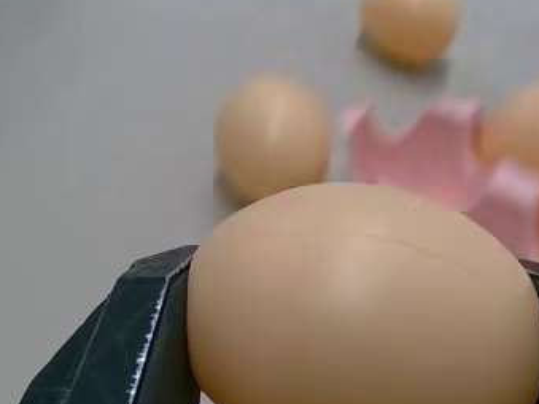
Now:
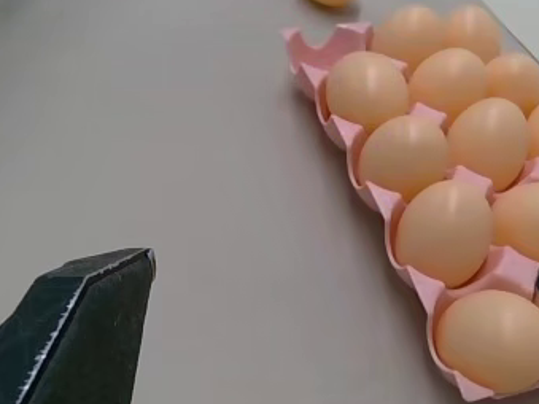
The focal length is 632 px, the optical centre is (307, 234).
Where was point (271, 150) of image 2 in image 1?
hidden
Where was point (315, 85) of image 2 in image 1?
hidden
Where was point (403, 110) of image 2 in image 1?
out of view
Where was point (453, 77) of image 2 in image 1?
out of view
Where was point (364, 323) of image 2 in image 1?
out of view
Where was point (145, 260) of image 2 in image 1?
on the gripper
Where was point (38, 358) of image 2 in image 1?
on the gripper
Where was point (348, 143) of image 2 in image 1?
hidden
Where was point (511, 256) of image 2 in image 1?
out of view
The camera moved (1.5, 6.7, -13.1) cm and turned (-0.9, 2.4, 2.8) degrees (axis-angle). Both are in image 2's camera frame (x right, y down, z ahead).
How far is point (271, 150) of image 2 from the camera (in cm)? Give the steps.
In image 1: hidden, so can't triangulate
Estimated depth: about 32.7 cm
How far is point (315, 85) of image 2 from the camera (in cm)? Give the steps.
In image 1: hidden, so can't triangulate
Estimated depth: about 33.4 cm
